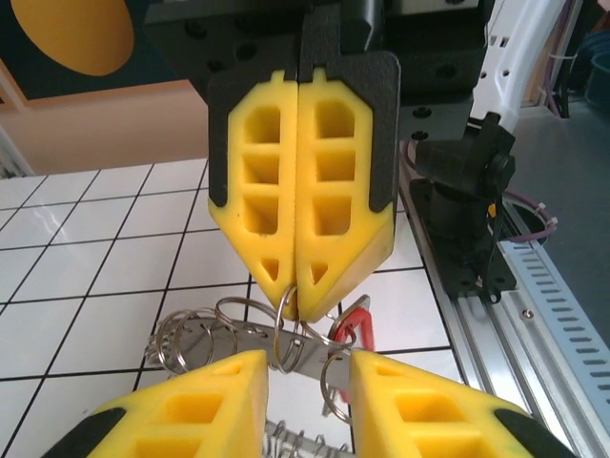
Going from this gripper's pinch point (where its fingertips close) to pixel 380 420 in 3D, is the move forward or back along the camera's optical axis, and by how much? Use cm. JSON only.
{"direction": "back", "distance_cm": 3.2}

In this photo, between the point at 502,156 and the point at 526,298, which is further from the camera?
the point at 526,298

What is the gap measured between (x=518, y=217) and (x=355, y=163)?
0.44 metres

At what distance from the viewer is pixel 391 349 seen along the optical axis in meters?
0.35

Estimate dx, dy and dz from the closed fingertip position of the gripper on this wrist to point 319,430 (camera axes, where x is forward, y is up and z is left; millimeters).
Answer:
(213, -129, -12)

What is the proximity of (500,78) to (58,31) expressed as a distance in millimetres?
654

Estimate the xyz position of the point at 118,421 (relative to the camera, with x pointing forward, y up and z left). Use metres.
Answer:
(0.061, -0.031, 0.030)

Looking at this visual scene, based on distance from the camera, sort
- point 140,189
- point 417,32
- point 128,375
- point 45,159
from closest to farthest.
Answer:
point 417,32 < point 128,375 < point 140,189 < point 45,159

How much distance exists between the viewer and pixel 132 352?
0.38 m

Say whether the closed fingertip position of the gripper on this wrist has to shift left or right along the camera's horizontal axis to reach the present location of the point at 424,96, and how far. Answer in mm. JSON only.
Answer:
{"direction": "right", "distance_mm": 42}

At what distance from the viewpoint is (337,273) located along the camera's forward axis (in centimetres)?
9.8

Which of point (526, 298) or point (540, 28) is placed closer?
point (540, 28)

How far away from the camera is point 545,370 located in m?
0.32

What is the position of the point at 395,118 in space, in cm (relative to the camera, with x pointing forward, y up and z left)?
(9.3, 2.8, -2.3)

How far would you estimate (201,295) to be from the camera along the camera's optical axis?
42.7 centimetres

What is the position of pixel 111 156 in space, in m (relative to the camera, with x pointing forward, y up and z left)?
(0.734, 0.147, 0.375)

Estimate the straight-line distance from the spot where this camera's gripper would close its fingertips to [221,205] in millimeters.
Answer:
49

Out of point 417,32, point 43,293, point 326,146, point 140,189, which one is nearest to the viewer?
point 326,146

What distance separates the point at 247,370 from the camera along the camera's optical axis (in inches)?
3.11

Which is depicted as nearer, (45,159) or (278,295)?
(278,295)

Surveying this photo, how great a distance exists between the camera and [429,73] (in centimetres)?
12.4

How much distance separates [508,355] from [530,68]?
0.26m

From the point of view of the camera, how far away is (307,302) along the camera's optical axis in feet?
0.33

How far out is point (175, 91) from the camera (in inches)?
25.95

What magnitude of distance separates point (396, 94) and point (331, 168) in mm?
25

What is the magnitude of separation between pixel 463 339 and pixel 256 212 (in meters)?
0.31
